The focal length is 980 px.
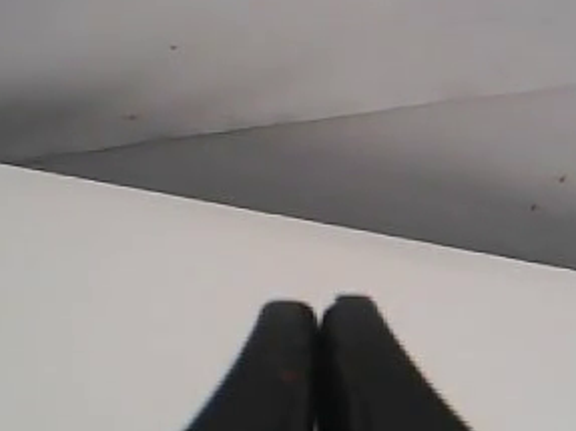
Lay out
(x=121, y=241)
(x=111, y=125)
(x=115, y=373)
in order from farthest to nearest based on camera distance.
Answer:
(x=111, y=125) → (x=121, y=241) → (x=115, y=373)

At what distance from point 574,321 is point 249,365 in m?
0.618

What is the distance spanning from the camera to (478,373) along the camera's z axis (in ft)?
1.995

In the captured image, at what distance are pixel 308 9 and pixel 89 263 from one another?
23.9cm

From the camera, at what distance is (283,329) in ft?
0.351

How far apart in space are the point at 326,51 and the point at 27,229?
251 mm

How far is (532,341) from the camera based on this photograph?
2.127ft

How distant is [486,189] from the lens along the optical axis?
80.4 centimetres

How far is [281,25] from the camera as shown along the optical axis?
2.309 feet

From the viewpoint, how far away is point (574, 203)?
31.95 inches

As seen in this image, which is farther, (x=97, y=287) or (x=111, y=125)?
(x=111, y=125)

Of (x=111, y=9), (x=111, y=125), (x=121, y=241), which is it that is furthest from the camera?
(x=111, y=125)

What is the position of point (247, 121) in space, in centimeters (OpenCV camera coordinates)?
(-3.1, -7.3, 76.2)

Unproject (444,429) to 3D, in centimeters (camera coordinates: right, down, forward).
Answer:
(1.3, 1.8, 8.7)

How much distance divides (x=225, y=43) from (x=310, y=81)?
0.232ft

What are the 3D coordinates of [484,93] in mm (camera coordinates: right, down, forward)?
(150, -93, 744)

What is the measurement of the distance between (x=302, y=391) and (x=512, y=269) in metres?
0.642

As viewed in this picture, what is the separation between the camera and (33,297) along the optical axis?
1.865 ft

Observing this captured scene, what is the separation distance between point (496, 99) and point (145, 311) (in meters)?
0.327

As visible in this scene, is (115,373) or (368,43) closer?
(115,373)

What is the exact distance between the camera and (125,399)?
20.54 inches

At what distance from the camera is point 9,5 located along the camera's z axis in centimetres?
69.4

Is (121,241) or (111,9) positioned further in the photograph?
(111,9)
